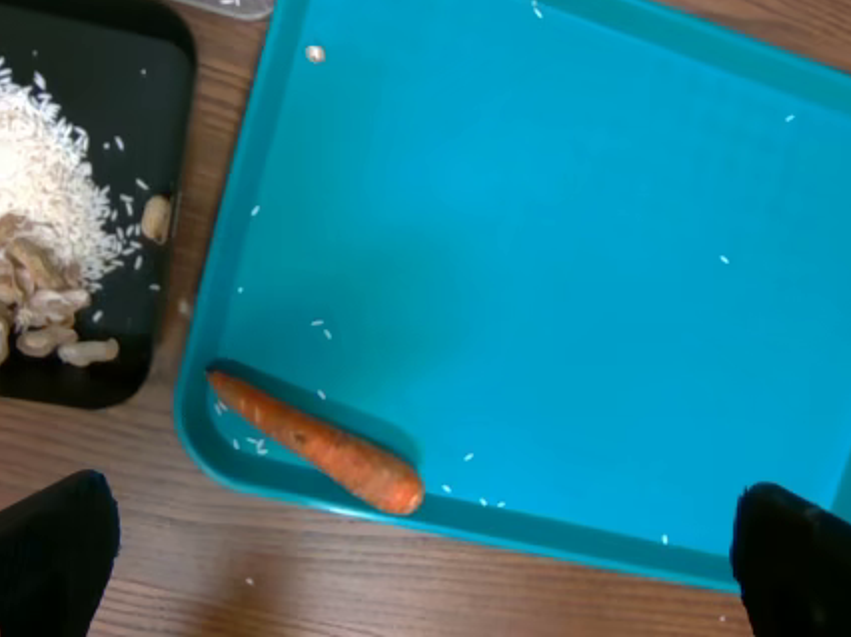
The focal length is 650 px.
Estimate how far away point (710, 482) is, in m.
0.390
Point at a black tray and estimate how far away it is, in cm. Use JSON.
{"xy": [86, 34], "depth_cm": 30.7}
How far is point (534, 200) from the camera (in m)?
0.352
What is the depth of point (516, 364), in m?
0.363
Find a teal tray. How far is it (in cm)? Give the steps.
Location: (610, 224)
Edges: (499, 544), (658, 6)
Size in the image = sqrt((658 - 499)^2 + (544 - 6)^2) = 561 px
Physical size ≈ 30.4 cm
Distance = focal length * physical size / size in the image = 650 * 30.4 / 561 = 35.2 cm
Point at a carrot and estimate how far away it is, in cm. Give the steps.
Location: (378, 478)
Edges: (222, 400), (420, 499)
Size in the image = sqrt((420 - 222)^2 + (499 - 400)^2) = 221 px
Physical size ≈ 11.4 cm
Distance = focal length * physical size / size in the image = 650 * 11.4 / 221 = 33.5 cm
